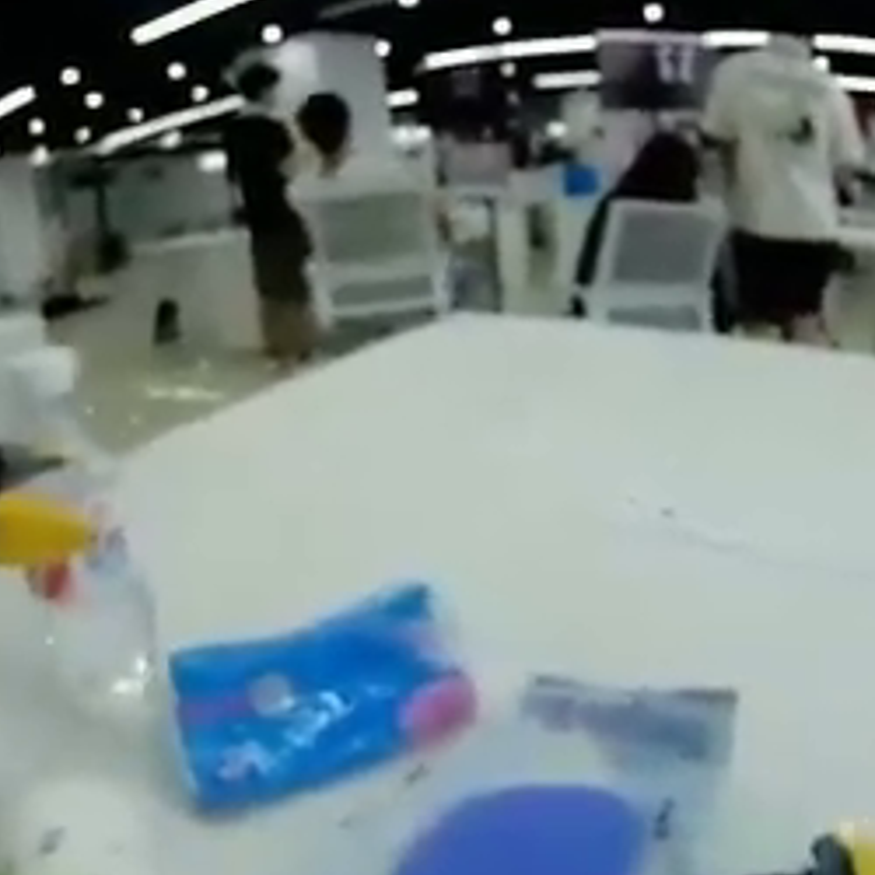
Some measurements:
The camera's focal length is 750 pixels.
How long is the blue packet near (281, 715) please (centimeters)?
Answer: That's around 12.7 centimeters.
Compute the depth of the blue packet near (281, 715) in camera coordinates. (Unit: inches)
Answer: The depth is 12.3 inches.
